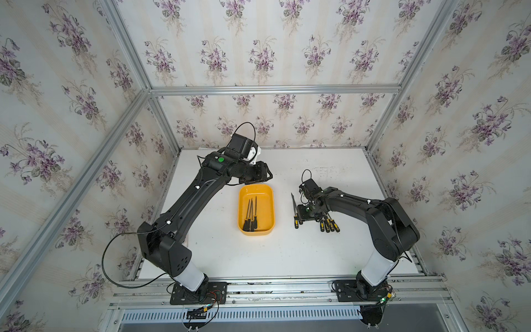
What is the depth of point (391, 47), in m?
0.852
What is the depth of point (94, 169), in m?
0.632
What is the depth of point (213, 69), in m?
0.915
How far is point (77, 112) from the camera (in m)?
0.620
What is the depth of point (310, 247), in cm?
86.1
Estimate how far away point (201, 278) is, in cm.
63.9
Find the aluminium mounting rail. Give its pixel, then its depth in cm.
(306, 292), 76.4 cm
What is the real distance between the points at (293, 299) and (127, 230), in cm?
71.5
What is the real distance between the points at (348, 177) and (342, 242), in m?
0.373
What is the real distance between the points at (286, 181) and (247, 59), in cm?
61.8
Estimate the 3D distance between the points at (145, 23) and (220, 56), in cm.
29.3
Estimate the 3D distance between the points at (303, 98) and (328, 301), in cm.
89.7
